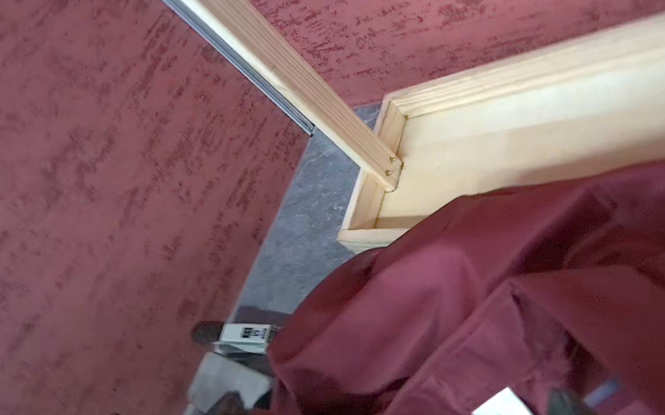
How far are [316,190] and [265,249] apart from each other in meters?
0.132

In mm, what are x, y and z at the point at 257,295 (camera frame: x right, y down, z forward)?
(-115, 130, 690)

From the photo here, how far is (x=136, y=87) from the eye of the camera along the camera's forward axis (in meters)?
0.686

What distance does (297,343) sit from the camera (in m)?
0.324

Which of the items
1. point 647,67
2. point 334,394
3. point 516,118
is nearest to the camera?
point 334,394

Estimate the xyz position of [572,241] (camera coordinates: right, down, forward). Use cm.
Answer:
(15.4, 2.0, 23.9)

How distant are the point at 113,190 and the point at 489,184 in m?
0.552

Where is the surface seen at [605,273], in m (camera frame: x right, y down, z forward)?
(0.146, 0.033, 0.198)

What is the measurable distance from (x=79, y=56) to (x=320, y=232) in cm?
42.1

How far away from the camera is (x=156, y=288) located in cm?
71.2

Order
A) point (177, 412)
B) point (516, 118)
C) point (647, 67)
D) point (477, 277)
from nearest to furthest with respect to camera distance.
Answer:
point (477, 277), point (647, 67), point (516, 118), point (177, 412)

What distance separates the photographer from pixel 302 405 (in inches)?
12.27

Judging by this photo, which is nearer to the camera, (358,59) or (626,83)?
(626,83)

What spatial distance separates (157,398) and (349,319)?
0.544 m

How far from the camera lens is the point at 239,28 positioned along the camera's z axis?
1.360 ft

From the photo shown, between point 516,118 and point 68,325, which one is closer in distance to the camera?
point 516,118

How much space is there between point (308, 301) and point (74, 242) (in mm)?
443

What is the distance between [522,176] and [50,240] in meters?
0.629

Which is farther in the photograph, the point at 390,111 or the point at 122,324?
the point at 122,324

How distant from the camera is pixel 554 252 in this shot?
24.1 cm

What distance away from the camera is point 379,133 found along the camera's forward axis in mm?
587

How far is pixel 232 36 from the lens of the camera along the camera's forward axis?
0.412m

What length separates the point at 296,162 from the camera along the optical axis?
89.4cm
